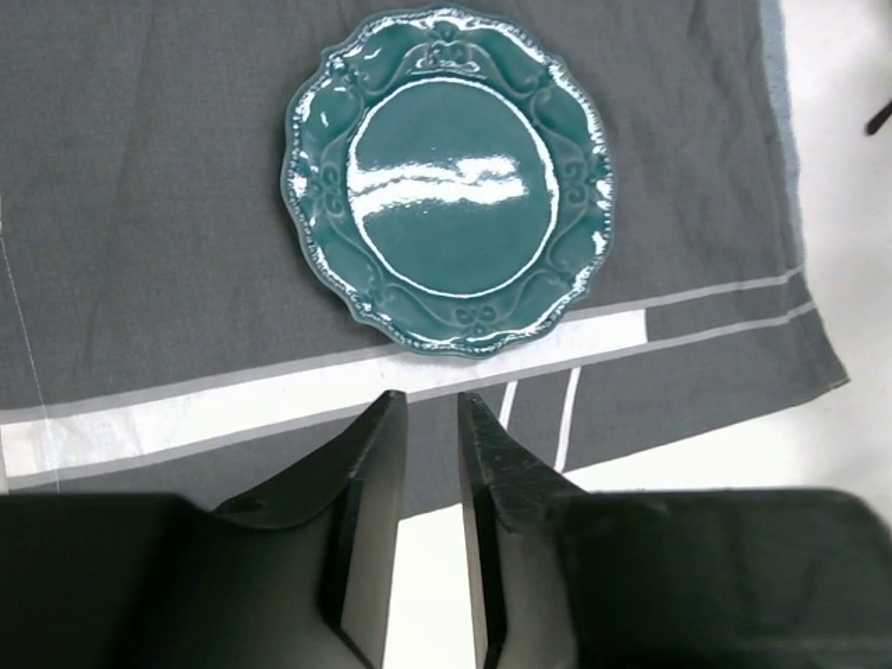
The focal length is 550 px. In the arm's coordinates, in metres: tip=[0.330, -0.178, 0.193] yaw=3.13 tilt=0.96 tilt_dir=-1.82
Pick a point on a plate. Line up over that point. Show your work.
Plate: pixel (448, 174)
Spot straight below the gripper: (344, 381)
Error right in the image ≈ 0.061 m
Error up in the image ≈ 0.125 m
Image right, in the arm's axes = (cos(yaw), sin(yaw)) = (cos(3.13), sin(3.13)) = (-1.000, 0.012)
Image up, in the arm's axes = (-sin(yaw), cos(yaw)) = (-0.012, -1.000)
Move = error right × image right + error up × image up = 0.061 × (-1.000, 0.012) + 0.125 × (-0.012, -1.000) = (-0.062, -0.124) m
Goal = tip + move = (0.330, -0.178) + (-0.062, -0.124) = (0.268, -0.302) m
Distance to move = √((-0.062)² + (-0.124)²) = 0.139 m
Lined up already (within 0.02 m)? 0.139 ≥ 0.02, so no
